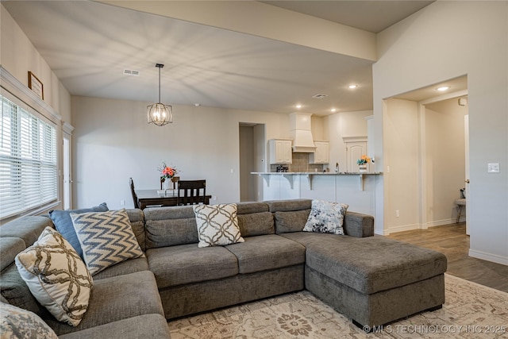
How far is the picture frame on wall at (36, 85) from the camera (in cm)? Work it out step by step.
Opposite edges: (28, 71), (43, 99)
Real size ≈ 43.5 cm
Size in pixels = √((43 - 28)² + (99 - 71)²) = 32 px
Focal length ≈ 270 px
Depth = focal length × real size / size in pixels = 270 × 43.5 / 32 = 367.0 cm
